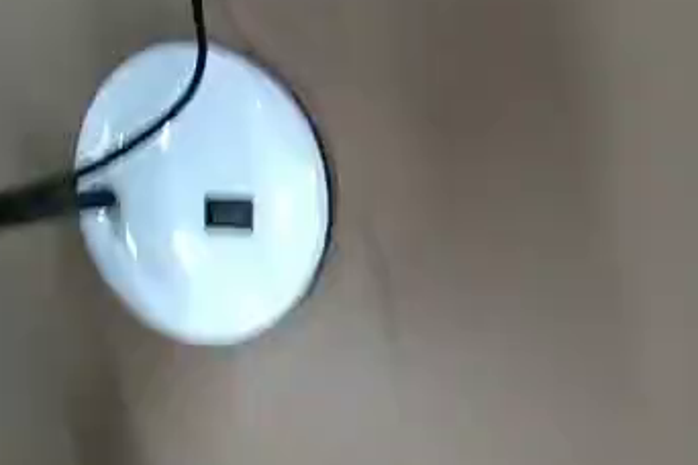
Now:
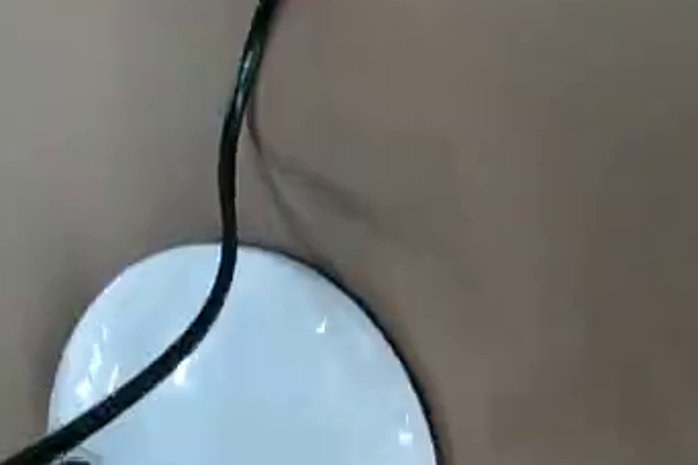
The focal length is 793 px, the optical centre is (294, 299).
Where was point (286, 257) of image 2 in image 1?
[237, 54]
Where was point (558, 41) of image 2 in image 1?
out of view
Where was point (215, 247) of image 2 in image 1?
[190, 46]
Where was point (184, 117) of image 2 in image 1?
out of view
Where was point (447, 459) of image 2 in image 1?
[332, 180]
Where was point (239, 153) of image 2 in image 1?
out of view
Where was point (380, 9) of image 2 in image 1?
out of view
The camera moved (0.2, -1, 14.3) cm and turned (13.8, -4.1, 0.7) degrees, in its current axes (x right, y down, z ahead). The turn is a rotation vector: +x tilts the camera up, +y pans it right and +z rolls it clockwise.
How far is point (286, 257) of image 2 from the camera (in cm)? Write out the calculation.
Match in image 1: (237, 54)
Lens distortion: small
Without the rotation = (237, 54) rotated by (-13.8, 4.1, -0.7) degrees = (294, 253)
Parallax in x = 294 - 286 = 8 px, too small to triangulate
Estimated depth ≈ 22.8 cm
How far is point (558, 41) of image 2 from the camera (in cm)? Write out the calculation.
Match in image 1: out of view, so can't triangulate
Estimated depth ≈ 18.7 cm
